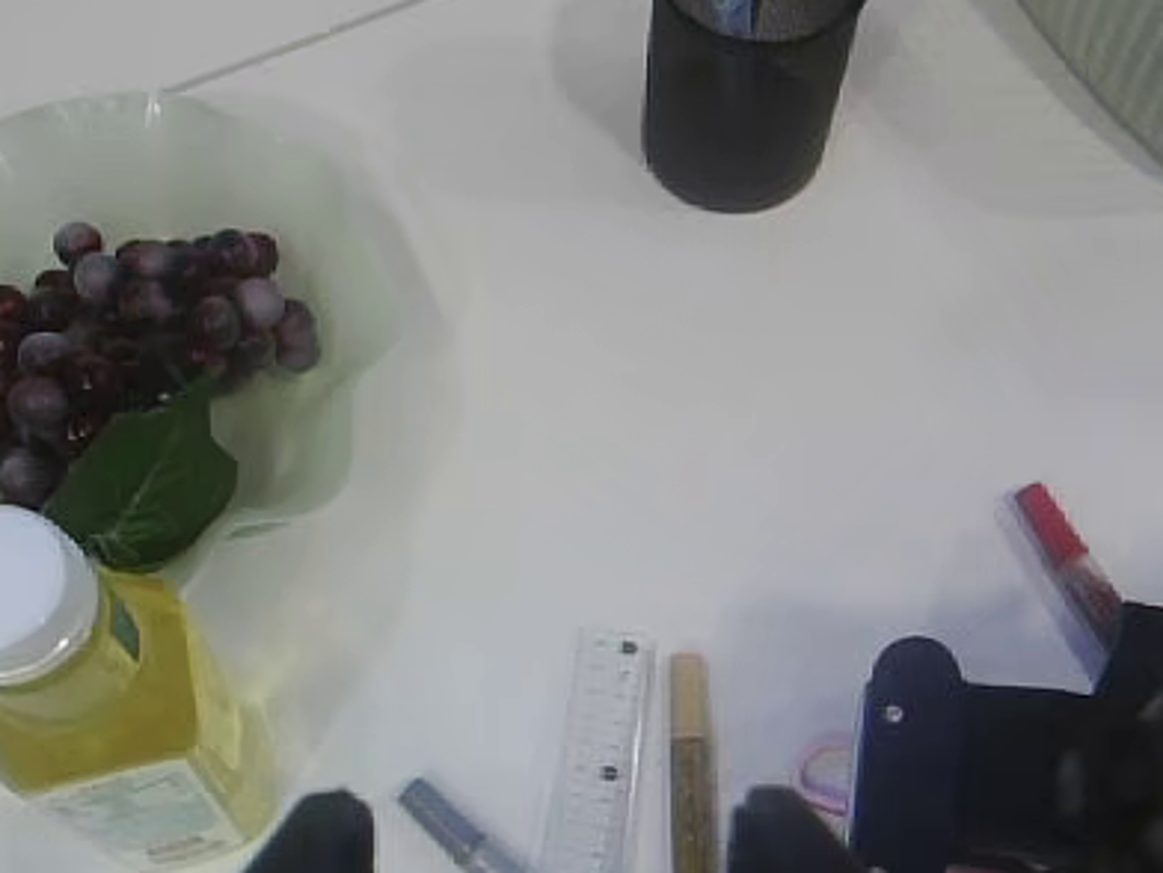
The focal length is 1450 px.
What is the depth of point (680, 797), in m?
0.516
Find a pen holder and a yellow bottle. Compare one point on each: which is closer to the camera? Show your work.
Pen holder: pixel (740, 108), depth ≈ 56.3 cm
Yellow bottle: pixel (114, 726), depth ≈ 39.7 cm
Depths: 39.7 < 56.3
Closer to the camera: yellow bottle
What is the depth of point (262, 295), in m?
0.530
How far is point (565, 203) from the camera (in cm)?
62.8
